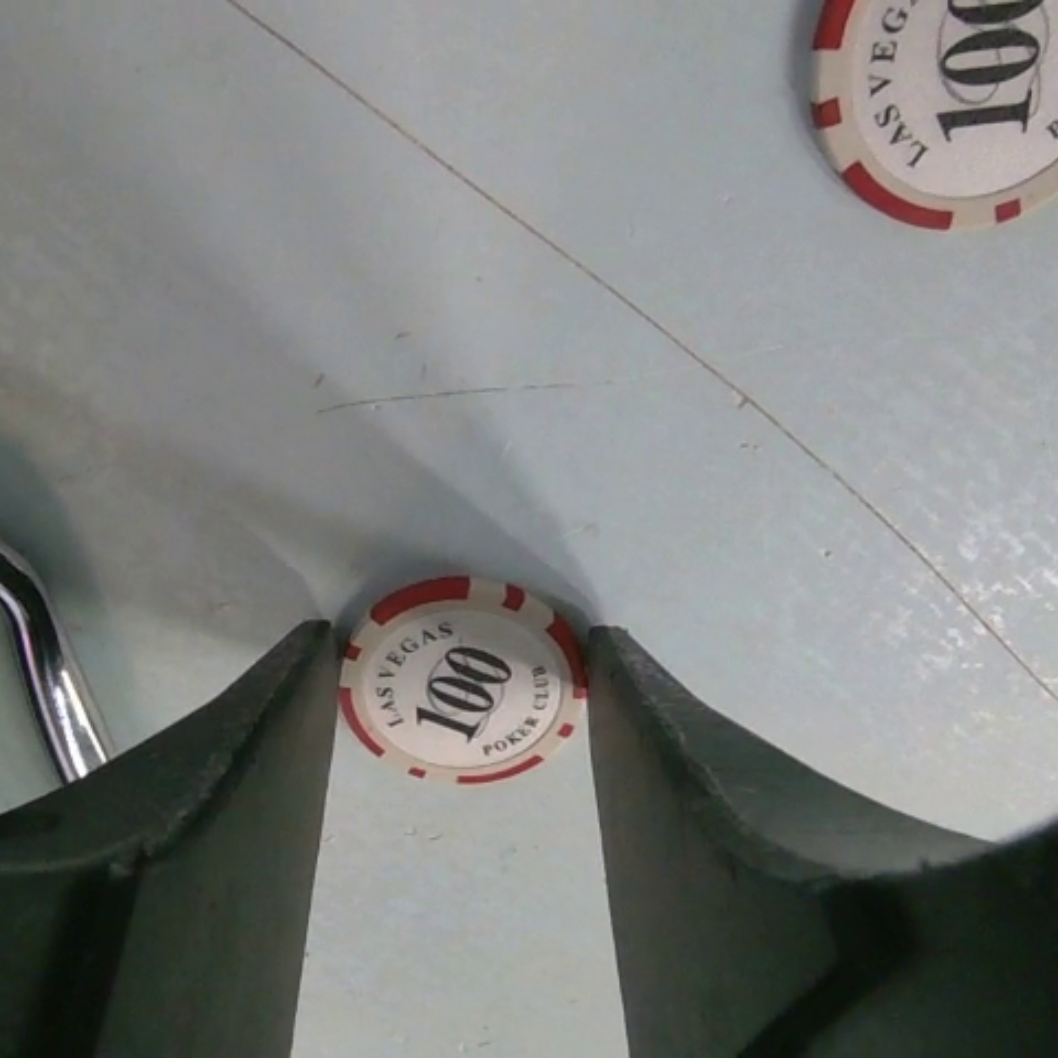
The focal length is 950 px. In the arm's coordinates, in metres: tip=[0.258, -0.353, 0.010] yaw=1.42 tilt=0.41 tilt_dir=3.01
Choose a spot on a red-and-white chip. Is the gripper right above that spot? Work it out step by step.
Red-and-white chip: pixel (463, 693)
Going straight down, the gripper lands at: (458, 643)
Error right in the picture ~ 0.001 m
Error up in the picture ~ -0.009 m
Picture right, in the arm's axes = (cos(yaw), sin(yaw)) = (cos(1.42), sin(1.42)) = (0.150, 0.989)
Picture up, in the arm's axes = (-sin(yaw), cos(yaw)) = (-0.989, 0.150)
Move = error right * picture right + error up * picture up = 0.001 * (0.150, 0.989) + (-0.009) * (-0.989, 0.150) = (0.009, 0.000) m
New position = tip + move = (0.258, -0.353) + (0.009, 0.000) = (0.267, -0.353) m
Length of the move = sqrt(0.009**2 + 0.000**2) = 0.009 m
Lined up (within 0.02 m)? 0.009 < 0.02, so yes
